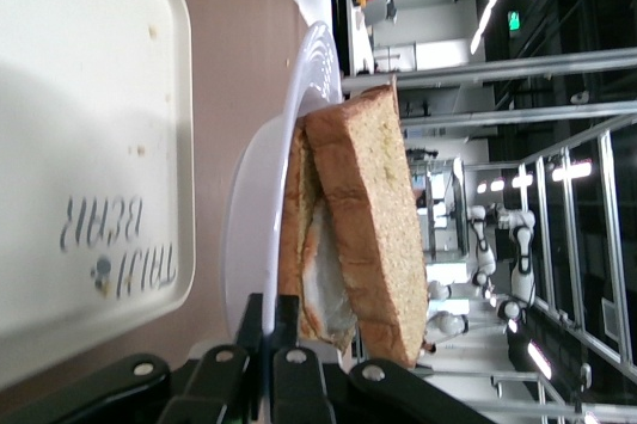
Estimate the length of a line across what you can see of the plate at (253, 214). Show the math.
True size ≈ 14.2 cm
Edge pixels: (229, 332), (322, 22)
Size in pixels = sqrt((322 - 229)^2 + (332 - 22)^2) = 324 px
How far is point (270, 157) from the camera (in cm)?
18.0
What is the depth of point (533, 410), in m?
1.848
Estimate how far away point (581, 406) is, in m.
1.742
